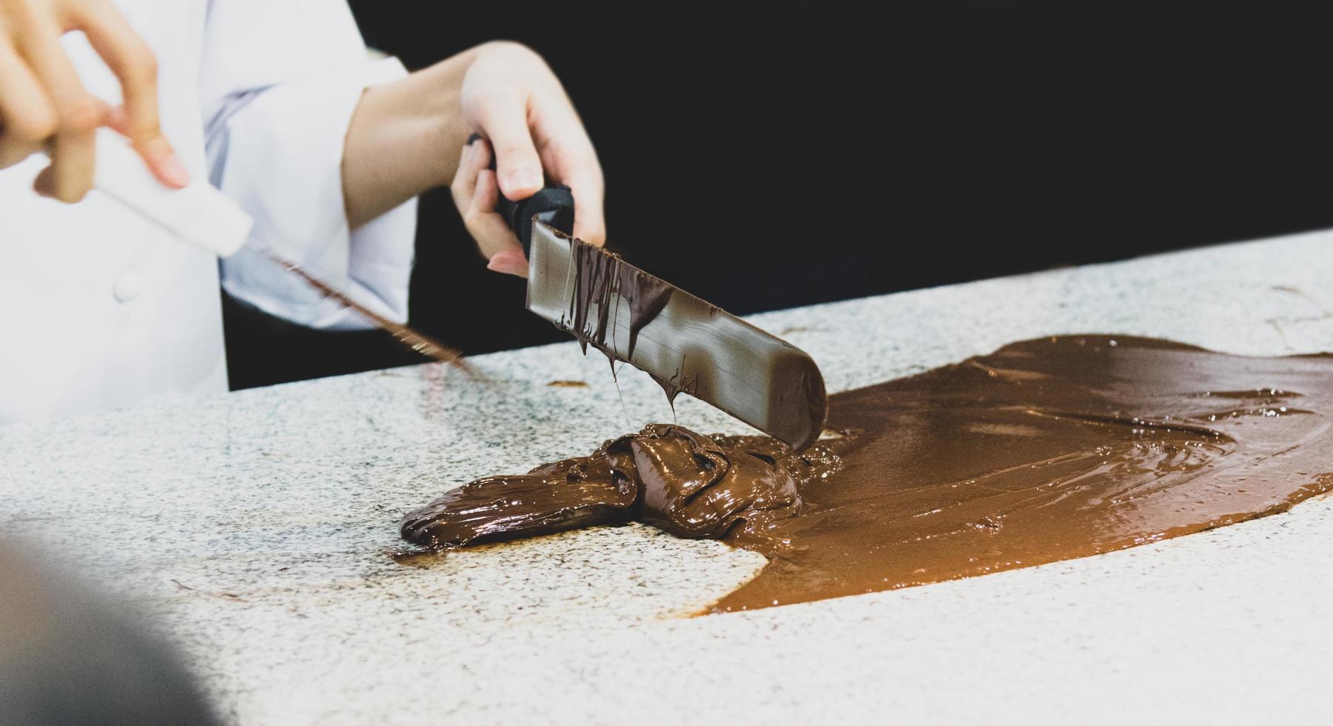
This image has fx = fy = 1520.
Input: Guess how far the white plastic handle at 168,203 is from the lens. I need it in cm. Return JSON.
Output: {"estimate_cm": 76.4}
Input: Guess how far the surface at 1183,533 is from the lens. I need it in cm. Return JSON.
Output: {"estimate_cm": 78.3}
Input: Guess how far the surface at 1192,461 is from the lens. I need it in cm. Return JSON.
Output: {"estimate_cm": 86.1}
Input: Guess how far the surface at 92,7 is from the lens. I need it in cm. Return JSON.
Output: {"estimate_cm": 72.7}
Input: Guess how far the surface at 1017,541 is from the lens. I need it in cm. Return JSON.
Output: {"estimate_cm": 77.3}
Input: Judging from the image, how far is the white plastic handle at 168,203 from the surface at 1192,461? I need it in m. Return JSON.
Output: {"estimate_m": 0.571}
